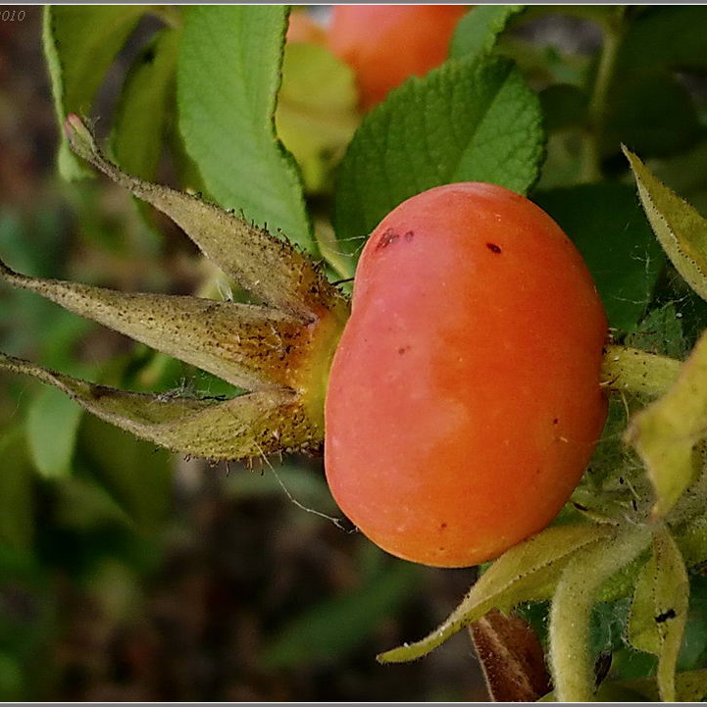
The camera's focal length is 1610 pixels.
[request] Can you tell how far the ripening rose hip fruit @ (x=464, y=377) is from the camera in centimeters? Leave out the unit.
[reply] 10.5
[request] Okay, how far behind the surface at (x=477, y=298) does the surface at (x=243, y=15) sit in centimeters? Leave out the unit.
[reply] 3.4
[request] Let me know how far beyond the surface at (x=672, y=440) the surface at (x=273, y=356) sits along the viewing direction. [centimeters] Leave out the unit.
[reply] 2.1
